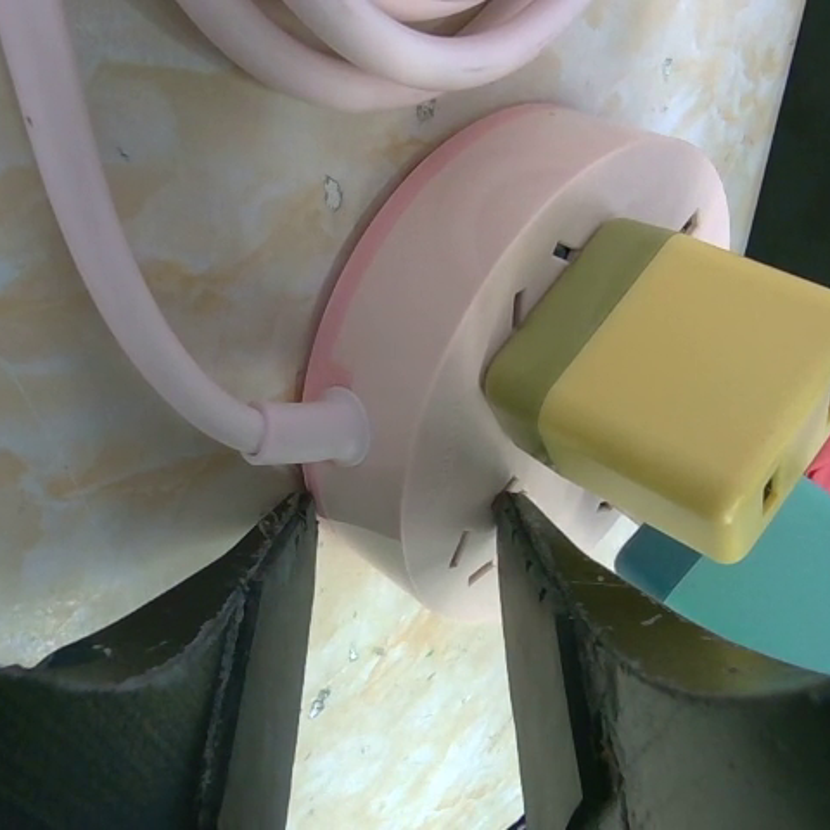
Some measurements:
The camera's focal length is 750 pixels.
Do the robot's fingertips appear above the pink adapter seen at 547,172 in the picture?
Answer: No.
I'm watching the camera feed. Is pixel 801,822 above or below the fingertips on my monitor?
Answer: Below.
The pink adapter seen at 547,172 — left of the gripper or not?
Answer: No.
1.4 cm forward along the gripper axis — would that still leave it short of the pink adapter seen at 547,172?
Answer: Yes.
